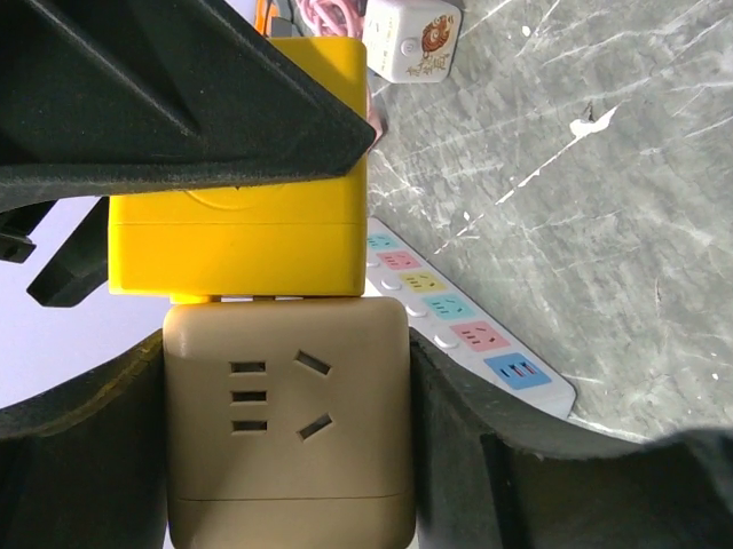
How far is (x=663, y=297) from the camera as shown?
0.918 ft

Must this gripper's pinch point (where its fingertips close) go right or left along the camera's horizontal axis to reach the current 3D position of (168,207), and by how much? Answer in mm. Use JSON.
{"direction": "left", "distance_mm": 23}

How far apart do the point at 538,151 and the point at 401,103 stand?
0.19 m

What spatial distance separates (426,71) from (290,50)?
31.9cm

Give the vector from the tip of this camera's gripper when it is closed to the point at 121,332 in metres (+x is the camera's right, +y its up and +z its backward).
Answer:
(-0.343, -0.068, -0.554)

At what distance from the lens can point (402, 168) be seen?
504mm

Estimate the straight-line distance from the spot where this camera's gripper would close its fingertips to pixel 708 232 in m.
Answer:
0.22

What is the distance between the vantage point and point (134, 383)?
0.09 meters

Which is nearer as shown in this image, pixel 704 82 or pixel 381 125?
pixel 704 82

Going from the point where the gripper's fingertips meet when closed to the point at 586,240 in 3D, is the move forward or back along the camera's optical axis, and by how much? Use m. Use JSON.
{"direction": "forward", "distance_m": 0.171}

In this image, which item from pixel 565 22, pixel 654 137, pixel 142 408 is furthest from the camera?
pixel 565 22

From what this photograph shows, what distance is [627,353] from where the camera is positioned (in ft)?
1.00

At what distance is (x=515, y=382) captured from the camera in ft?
1.10

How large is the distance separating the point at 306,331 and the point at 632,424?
277 millimetres

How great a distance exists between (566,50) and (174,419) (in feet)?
1.05

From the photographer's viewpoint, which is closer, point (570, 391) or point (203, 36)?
point (203, 36)

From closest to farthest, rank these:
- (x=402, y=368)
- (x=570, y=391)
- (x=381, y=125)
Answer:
(x=402, y=368) < (x=570, y=391) < (x=381, y=125)

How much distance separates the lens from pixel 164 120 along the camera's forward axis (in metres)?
0.10

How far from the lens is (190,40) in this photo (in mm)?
98

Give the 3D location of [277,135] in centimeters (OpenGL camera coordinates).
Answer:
(-1.8, 2.9, -10.1)

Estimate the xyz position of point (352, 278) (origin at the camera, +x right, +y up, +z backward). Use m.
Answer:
(-0.003, -0.001, -0.109)

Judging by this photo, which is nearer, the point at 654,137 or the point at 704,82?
the point at 704,82

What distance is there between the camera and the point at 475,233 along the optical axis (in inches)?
16.35

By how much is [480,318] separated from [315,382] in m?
0.32

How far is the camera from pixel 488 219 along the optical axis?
0.40 m

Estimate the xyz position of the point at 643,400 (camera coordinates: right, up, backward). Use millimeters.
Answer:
(159, -73, -300)

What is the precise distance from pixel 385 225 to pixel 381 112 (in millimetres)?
120
